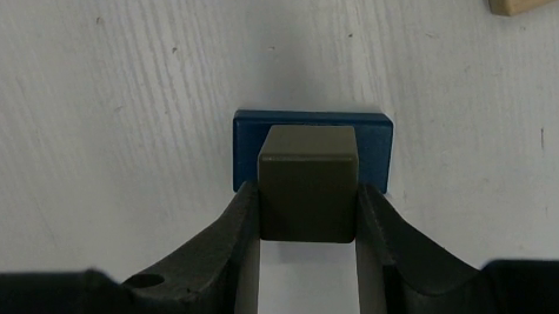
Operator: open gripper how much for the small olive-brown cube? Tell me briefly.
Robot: About 0.028 m.
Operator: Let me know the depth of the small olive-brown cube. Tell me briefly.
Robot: 0.128 m.
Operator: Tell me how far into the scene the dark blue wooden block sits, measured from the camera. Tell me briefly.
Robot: Maybe 0.166 m.
